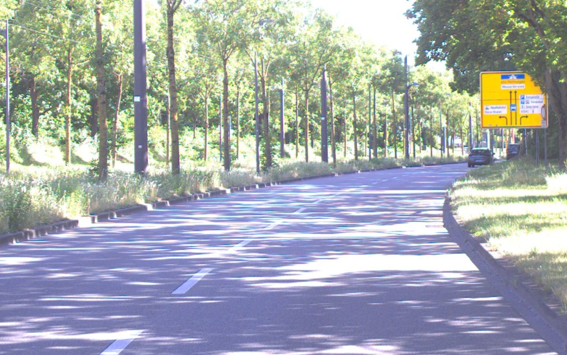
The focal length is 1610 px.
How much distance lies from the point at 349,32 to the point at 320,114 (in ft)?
13.8

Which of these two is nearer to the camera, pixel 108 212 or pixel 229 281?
pixel 229 281

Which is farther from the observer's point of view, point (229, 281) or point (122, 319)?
point (229, 281)

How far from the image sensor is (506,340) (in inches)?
473

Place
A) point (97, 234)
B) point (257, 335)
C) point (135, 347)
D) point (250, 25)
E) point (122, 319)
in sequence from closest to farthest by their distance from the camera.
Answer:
point (135, 347) → point (257, 335) → point (122, 319) → point (97, 234) → point (250, 25)

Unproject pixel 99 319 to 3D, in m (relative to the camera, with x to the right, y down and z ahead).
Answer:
(-1.53, 1.17, 13.42)

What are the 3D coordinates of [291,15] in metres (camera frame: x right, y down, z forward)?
(0.27, -5.49, 54.81)

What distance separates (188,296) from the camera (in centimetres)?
1532

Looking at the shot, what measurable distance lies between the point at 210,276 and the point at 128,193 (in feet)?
49.4

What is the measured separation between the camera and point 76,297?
50.0 feet

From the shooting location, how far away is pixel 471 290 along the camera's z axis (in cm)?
1588

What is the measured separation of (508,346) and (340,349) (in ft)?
4.02

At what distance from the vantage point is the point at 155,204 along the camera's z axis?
113ft

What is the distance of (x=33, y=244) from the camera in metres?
22.7

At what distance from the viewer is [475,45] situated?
191 feet

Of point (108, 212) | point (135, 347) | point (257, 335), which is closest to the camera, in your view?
point (135, 347)

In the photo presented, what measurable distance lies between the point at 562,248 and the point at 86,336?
8107 mm

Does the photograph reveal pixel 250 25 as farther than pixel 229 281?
Yes

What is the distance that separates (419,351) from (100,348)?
2.29 m

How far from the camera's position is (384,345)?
38.5 ft

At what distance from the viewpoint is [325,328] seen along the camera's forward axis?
12.8 metres

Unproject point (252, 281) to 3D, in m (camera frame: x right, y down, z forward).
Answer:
(-0.33, 1.08, 16.92)

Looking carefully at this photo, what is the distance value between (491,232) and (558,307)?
32.0 ft
